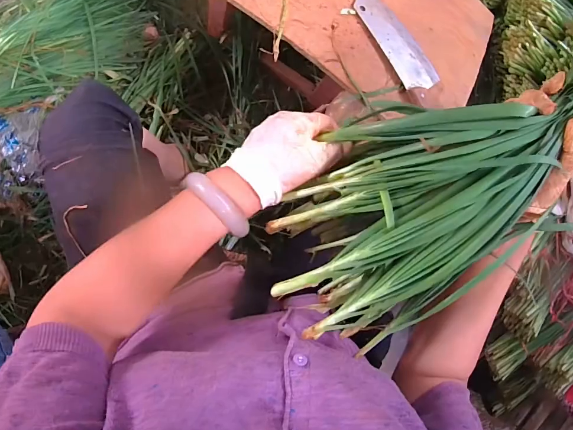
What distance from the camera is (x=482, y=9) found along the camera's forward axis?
57.7 centimetres

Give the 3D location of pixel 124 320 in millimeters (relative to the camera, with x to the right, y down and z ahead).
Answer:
(-125, 90, 265)

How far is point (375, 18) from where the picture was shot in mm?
500

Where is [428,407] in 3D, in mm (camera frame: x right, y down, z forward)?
(148, 186, 298)

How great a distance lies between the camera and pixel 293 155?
1.044 ft

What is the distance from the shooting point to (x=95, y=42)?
0.630 metres

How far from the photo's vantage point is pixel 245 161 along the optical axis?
32.5 centimetres

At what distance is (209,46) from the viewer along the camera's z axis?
748 mm

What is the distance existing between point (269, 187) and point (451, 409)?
0.285m

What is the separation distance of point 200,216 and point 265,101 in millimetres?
575

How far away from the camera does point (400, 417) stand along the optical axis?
241mm

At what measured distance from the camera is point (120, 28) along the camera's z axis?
2.153 feet

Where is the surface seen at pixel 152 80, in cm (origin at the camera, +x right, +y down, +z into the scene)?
(-27.8, -28.4, 69.4)

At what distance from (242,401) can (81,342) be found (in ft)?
0.403

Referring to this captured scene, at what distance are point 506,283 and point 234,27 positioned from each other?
718 mm

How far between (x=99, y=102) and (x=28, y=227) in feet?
1.652

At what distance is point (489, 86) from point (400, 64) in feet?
1.031

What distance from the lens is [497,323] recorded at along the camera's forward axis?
69.5 centimetres
